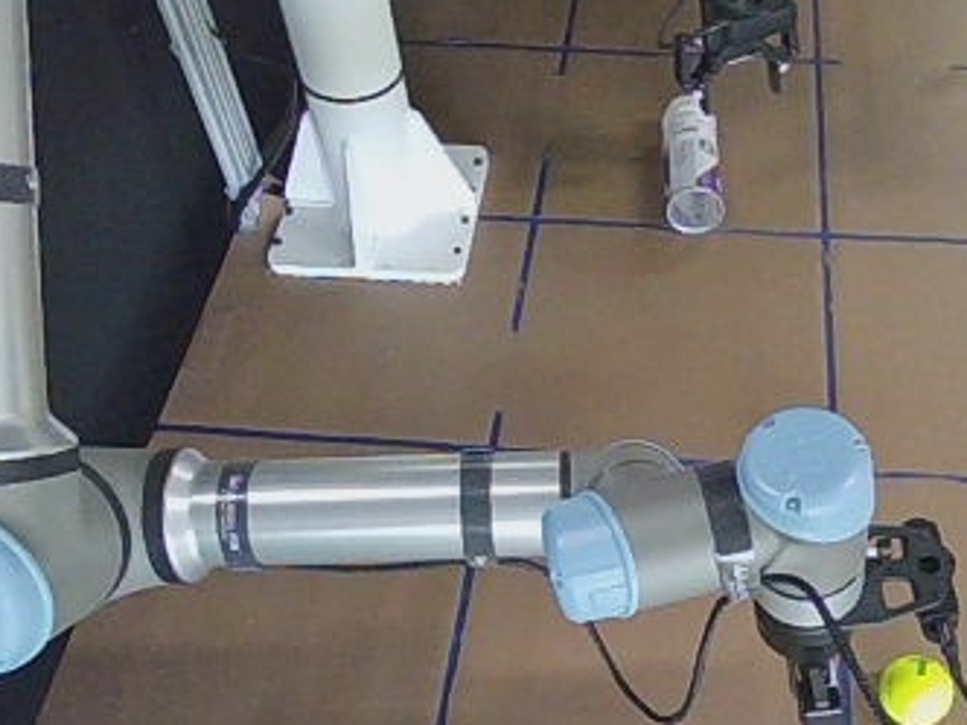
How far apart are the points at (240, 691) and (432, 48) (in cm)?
110.4
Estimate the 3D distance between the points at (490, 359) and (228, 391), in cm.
31.7
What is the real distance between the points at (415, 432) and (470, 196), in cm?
39.1
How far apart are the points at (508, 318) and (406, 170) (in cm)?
23.3
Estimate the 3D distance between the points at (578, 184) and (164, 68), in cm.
54.8
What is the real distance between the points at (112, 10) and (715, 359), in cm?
81.3
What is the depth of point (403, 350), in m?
1.341
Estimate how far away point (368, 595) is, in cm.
114.4
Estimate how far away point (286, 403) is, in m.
1.295
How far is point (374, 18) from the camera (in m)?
1.206
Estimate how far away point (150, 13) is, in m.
1.268
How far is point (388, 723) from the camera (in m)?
1.059
